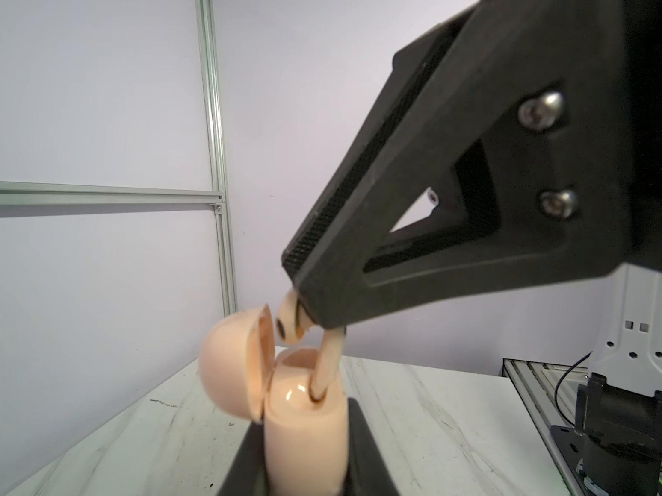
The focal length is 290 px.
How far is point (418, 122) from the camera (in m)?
0.06
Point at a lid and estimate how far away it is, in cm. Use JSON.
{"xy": [236, 362], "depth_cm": 7.0}
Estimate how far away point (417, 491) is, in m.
0.37
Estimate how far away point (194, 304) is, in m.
0.77
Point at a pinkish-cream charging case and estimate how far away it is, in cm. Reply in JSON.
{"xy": [255, 387], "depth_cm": 7.1}
